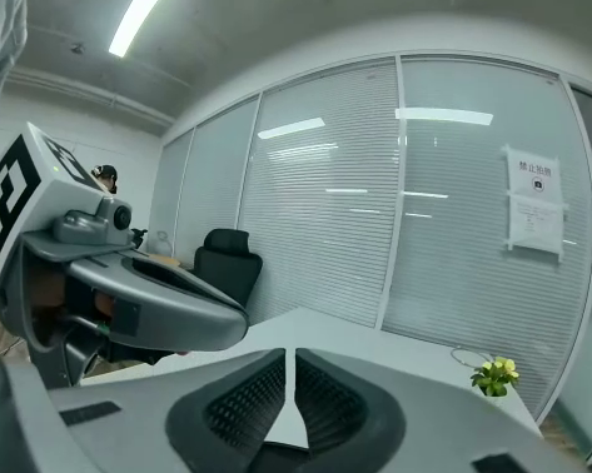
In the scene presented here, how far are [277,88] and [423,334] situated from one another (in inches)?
74.39

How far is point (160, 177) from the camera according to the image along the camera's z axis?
2.223 metres

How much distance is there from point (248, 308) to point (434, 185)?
132.3 cm

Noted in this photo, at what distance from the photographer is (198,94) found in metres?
1.977

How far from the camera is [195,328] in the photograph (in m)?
0.084

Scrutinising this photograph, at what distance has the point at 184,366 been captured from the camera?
385 millimetres

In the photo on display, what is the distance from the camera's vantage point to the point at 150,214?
7.481 feet

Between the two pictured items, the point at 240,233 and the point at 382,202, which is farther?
the point at 240,233

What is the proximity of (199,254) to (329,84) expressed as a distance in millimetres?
1447

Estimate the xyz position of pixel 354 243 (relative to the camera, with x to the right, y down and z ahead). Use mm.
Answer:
(297, 33, 929)

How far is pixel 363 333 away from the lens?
2.479ft

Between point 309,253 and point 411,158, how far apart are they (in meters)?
0.724

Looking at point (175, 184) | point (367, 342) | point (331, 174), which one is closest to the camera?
point (367, 342)

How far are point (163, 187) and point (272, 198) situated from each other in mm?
1855

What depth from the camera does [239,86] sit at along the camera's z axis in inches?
60.91

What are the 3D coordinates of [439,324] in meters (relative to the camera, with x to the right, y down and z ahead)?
(0.653, 0.388, 0.678)

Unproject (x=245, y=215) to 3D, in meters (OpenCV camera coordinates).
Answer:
(-0.356, -0.149, 1.318)

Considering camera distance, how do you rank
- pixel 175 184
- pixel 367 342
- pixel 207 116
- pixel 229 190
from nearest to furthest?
1. pixel 367 342
2. pixel 229 190
3. pixel 207 116
4. pixel 175 184

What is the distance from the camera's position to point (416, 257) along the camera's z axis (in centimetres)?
77.7

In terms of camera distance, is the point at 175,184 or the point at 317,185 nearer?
the point at 317,185

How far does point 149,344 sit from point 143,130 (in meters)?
3.351

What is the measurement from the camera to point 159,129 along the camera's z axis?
7.569 feet

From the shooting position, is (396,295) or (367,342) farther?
(396,295)
